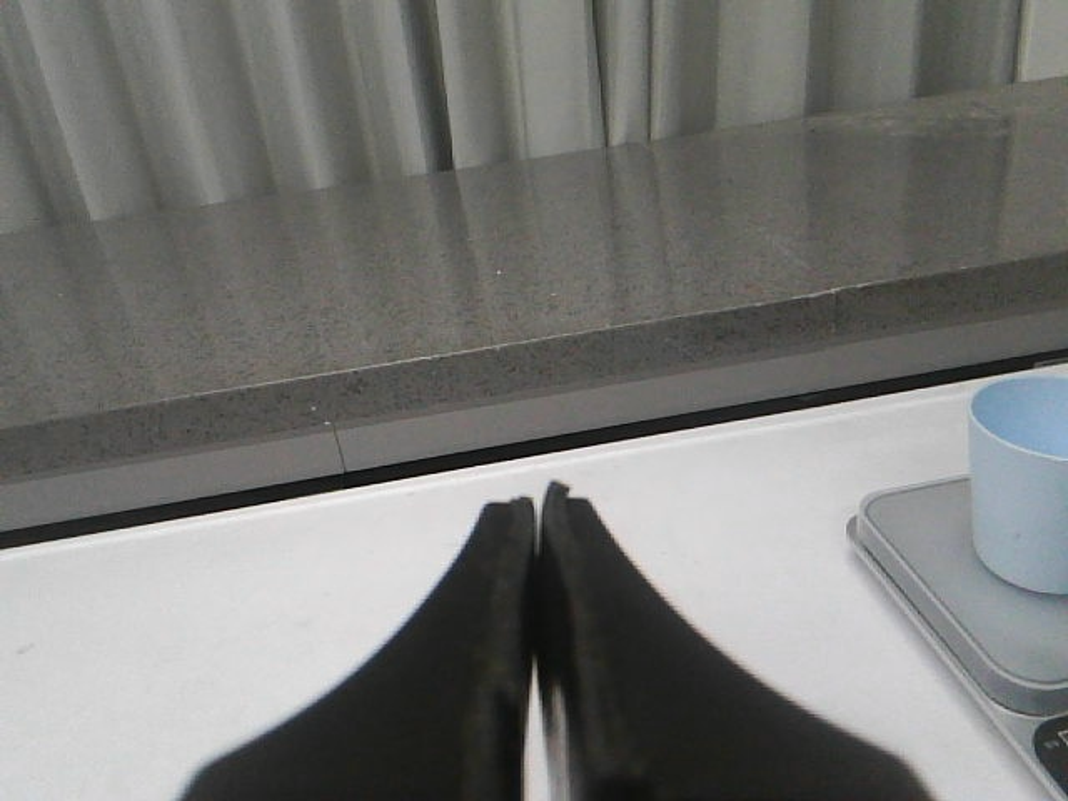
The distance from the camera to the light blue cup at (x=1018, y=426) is 39.9 cm.
